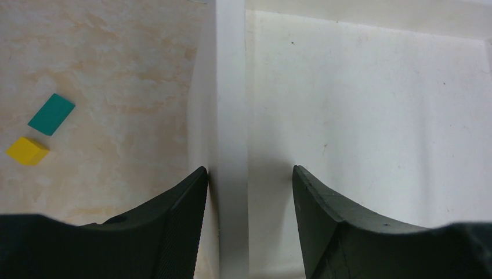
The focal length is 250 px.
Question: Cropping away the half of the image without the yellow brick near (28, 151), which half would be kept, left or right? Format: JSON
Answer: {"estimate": "left"}

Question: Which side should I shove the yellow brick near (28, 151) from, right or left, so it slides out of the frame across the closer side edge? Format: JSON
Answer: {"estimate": "right"}

